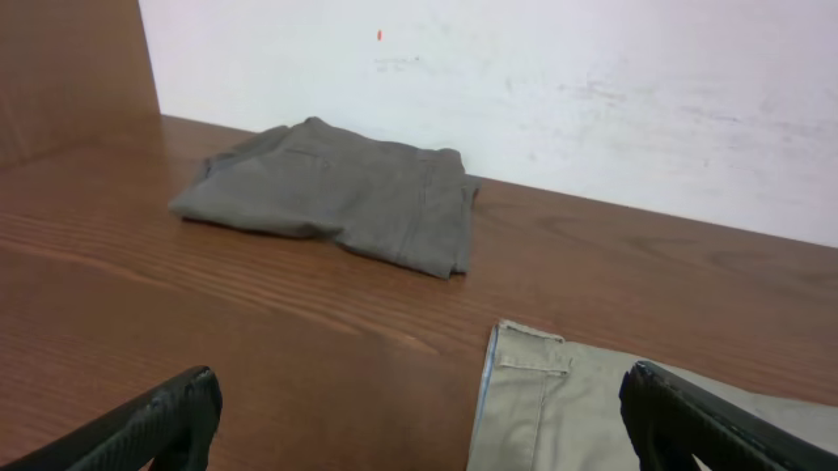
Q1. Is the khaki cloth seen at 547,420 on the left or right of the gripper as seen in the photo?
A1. right

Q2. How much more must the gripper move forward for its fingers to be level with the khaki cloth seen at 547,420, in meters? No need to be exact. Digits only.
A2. 0.11

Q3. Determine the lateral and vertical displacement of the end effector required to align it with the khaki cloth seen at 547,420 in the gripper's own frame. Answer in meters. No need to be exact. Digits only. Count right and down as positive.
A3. 0.08, 0.14

